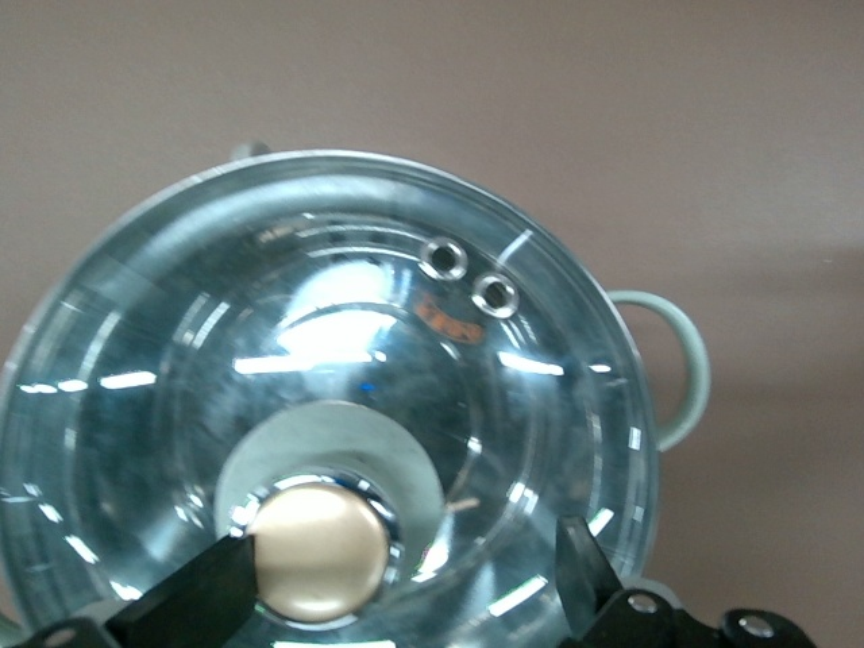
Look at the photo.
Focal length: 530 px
[request] What's the distance from the claw tips to the tan knob located at x=320, y=551 (m)? Format: JSON
[reply] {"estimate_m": 0.032}
